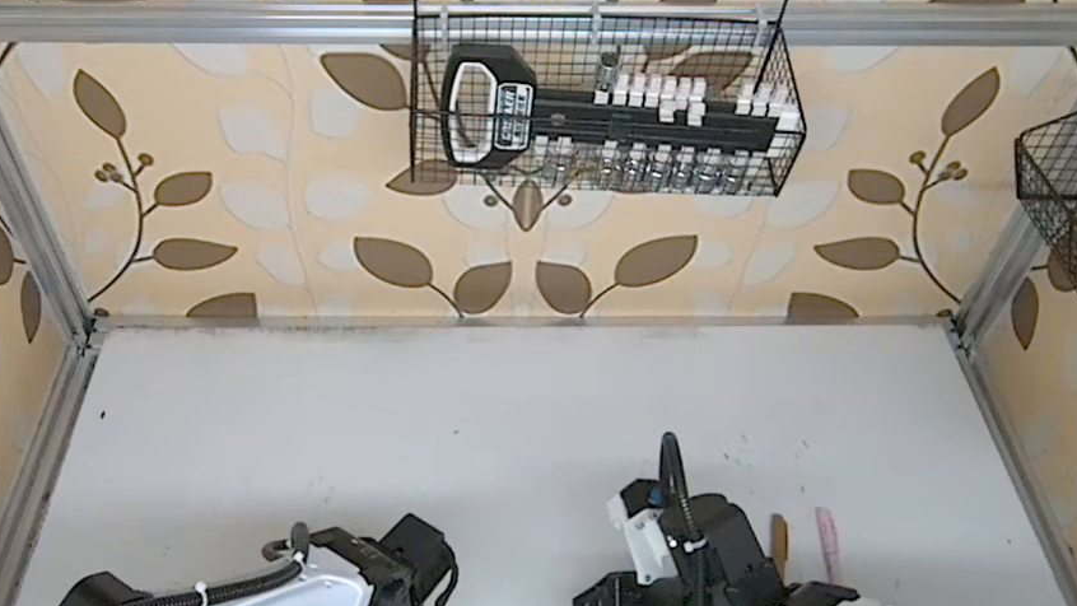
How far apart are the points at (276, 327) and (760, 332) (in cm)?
62.9
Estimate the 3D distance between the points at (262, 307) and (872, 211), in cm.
77.5
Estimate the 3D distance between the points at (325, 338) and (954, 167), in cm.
77.9
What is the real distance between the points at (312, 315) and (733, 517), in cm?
72.4
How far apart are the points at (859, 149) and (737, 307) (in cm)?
25.1
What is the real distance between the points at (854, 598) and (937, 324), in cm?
71.5
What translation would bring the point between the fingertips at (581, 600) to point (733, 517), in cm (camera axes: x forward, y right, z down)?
-19.6, 9.0, -10.0
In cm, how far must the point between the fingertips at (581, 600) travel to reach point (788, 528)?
27.7
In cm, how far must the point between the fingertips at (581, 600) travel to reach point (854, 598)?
29.8
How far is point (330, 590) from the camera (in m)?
0.62
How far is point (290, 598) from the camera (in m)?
0.59
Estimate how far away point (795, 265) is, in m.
1.19
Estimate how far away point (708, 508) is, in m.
0.73
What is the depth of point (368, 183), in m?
1.10
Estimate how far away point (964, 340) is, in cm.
124.0
